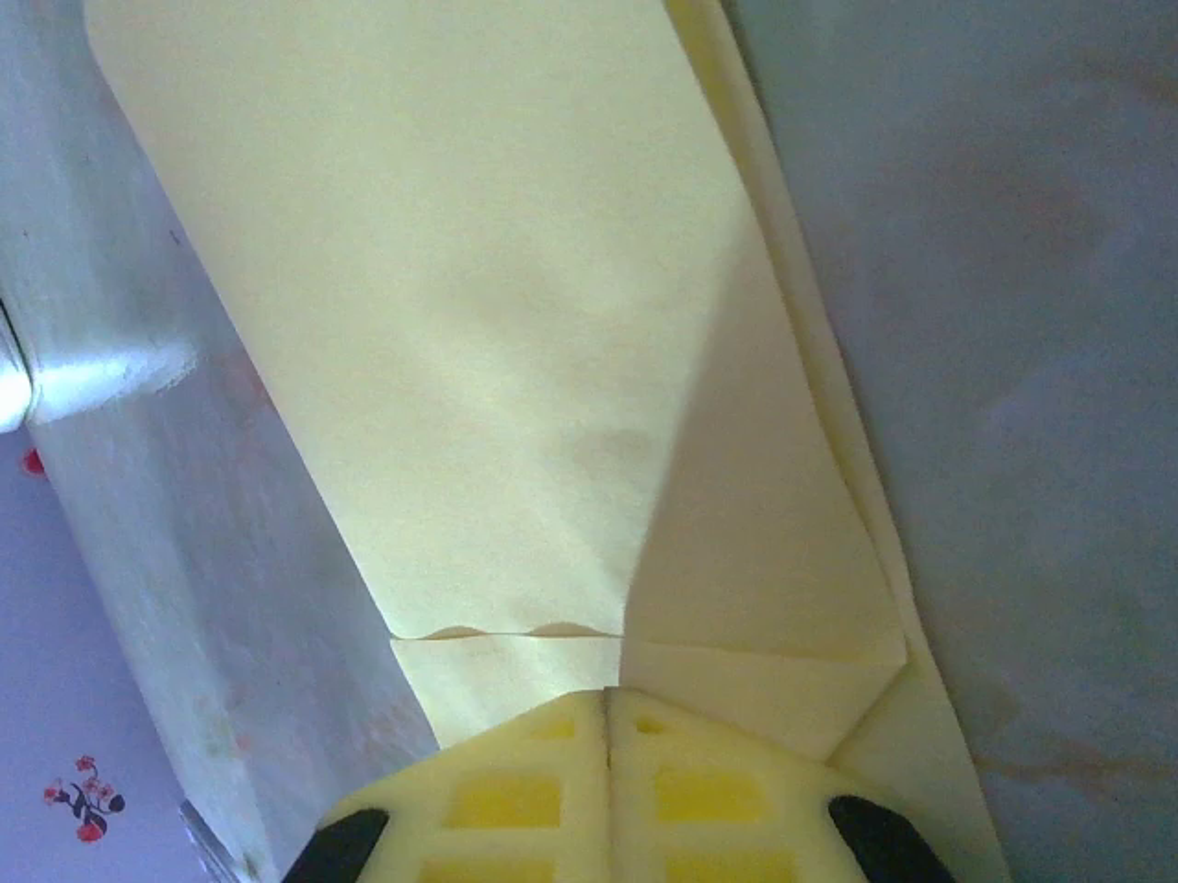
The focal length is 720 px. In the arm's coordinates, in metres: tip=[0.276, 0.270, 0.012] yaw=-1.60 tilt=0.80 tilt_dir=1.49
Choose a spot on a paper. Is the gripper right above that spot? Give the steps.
Paper: at (481, 313)
Where the gripper would land: (619, 714)
Gap right in the picture ~ -0.020 m
Gap up in the picture ~ 0.050 m
Picture right, in the arm's axes = (cos(yaw), sin(yaw)) = (cos(-1.60), sin(-1.60)) = (-0.029, -1.000)
Picture up, in the arm's axes = (-sin(yaw), cos(yaw)) = (1.000, -0.029)
Move = gap right * picture right + gap up * picture up = -0.020 * (-0.029, -1.000) + 0.050 * (1.000, -0.029) = (0.051, 0.019) m
Goal = tip + move = (0.276, 0.270) + (0.051, 0.019) = (0.327, 0.289) m
Distance to move = sqrt(0.051**2 + 0.019**2) = 0.054 m
Lined up (within 0.02 m)? 0.054 >= 0.02, so no
